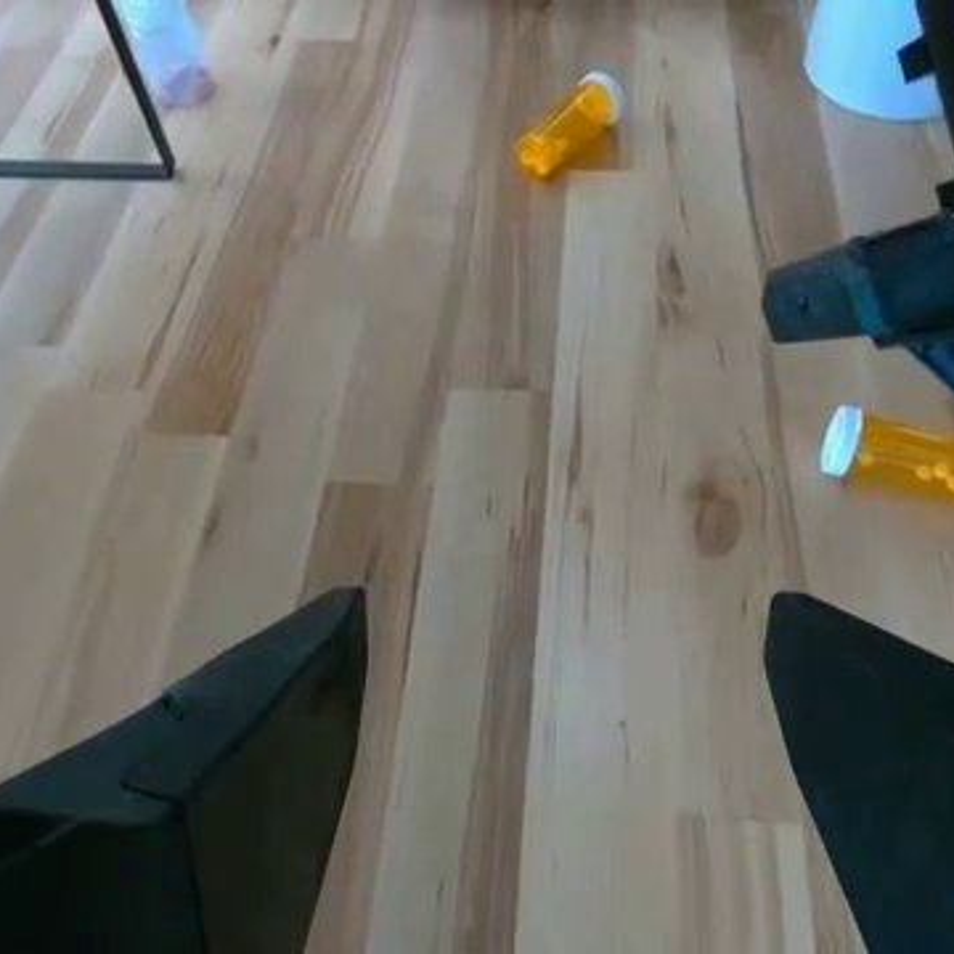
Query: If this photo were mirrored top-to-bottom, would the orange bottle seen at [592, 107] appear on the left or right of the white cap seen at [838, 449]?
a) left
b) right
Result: a
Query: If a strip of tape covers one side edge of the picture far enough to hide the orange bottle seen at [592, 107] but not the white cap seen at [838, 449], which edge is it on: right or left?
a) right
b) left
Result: b
